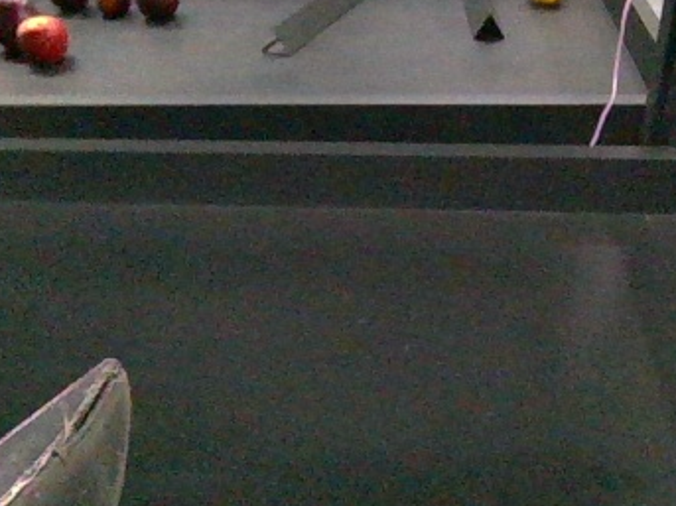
### which is deeper the surface at 483,453 or the surface at 22,317
the surface at 22,317

### Depth reading at the dark tray floor located at 349,329?
713 millimetres

### distance from camera to the surface at 558,469?
574 millimetres

### The surface at 560,463 and the surface at 18,503: which one is nearer to the camera?
the surface at 18,503

### How much farther from the viewer is the surface at 127,353 than the surface at 619,489?
149 millimetres

